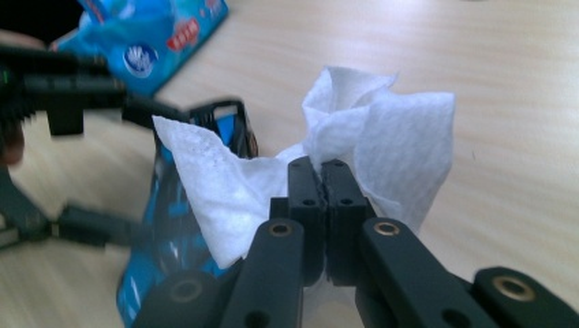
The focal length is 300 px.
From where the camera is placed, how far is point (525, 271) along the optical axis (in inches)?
5.03

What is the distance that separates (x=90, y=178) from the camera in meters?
0.239

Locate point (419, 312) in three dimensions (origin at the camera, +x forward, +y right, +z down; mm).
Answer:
(44, 20, 22)

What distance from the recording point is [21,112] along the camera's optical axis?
14.9 cm

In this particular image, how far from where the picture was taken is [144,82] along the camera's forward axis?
11.18 inches

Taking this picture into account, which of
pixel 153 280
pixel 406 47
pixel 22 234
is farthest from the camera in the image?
pixel 406 47

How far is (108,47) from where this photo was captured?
0.268 m

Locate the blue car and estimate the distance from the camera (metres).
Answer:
[171, 226], 0.151 metres

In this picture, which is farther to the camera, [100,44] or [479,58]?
[100,44]

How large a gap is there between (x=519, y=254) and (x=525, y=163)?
0.179 feet

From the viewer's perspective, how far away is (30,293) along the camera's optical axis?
18.2cm

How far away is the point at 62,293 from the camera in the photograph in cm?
17.7

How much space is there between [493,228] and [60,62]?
0.799ft

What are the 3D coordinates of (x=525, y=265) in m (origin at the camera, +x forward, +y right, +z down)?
(0.129, 0.103, 0.045)

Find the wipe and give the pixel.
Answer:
(383,137)

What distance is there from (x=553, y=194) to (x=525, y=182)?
0.012 metres

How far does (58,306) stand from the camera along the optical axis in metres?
0.172

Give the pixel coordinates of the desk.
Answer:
(492,67)

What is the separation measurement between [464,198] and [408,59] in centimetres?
13.2

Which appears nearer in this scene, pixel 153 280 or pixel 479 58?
pixel 153 280
